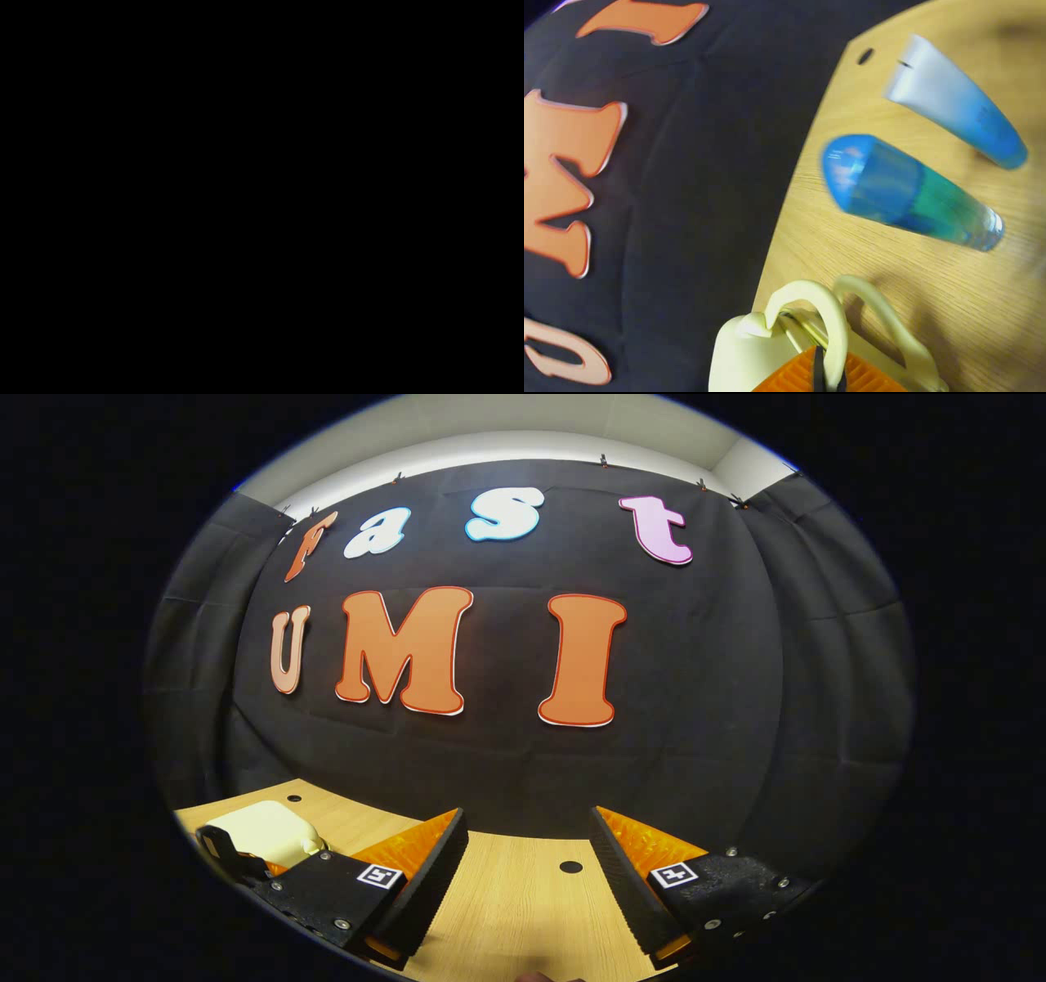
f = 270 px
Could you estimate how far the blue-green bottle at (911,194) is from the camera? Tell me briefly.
5.0 inches or so.
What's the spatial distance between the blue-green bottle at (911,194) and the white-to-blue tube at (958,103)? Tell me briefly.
I get 3.5 inches.
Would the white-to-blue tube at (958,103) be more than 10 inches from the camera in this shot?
no
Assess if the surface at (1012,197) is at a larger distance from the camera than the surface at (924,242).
no
